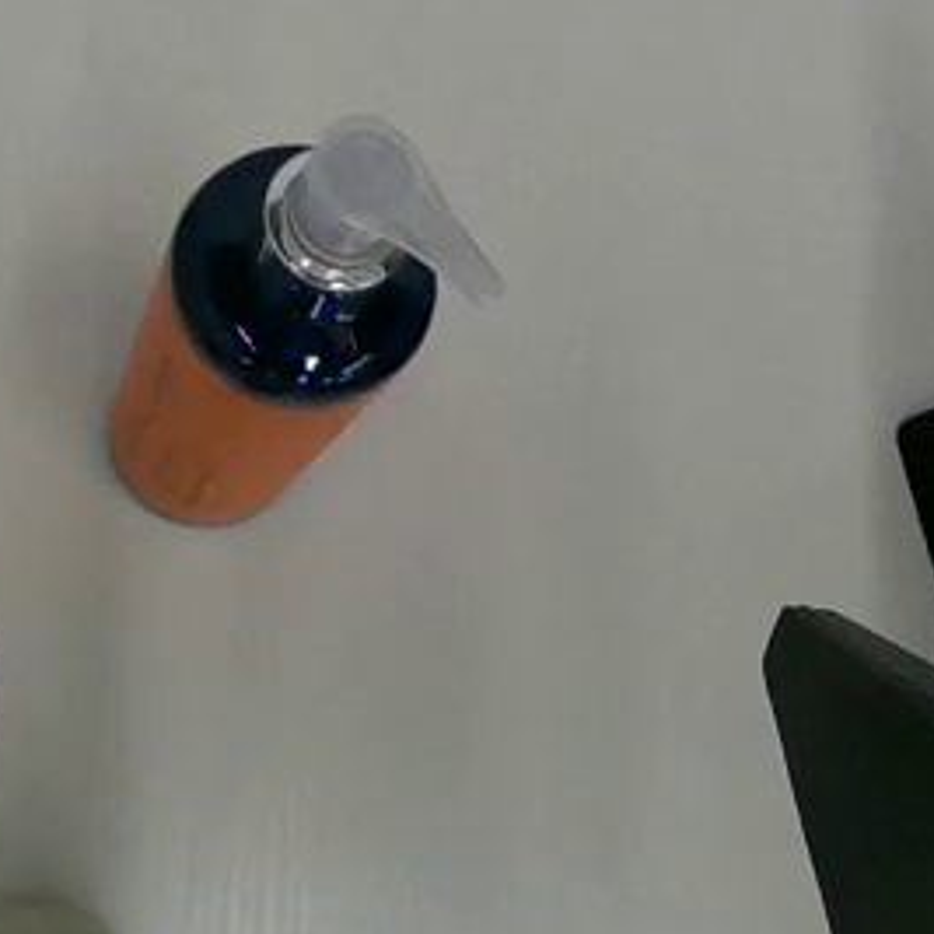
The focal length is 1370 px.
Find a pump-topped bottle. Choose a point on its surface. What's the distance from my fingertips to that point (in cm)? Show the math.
Where the fingertips would meet: at (383, 651), depth ≈ 14.9 cm
Pump-topped bottle: at (292, 302), depth ≈ 26.2 cm
Forward = object depth - fingertip depth = 26.2 - 14.9 = 11.3 cm
Right of the fingertips ≈ -1.9 cm
Down from the fingertips ≈ -5.2 cm
Straight-line distance = √(forward² + right² + down²) = √(11.3² + (-1.9)² + (-5.2)²) = 12.6 cm
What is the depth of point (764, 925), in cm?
41.3
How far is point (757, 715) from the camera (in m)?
0.430
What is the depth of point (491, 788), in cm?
39.8
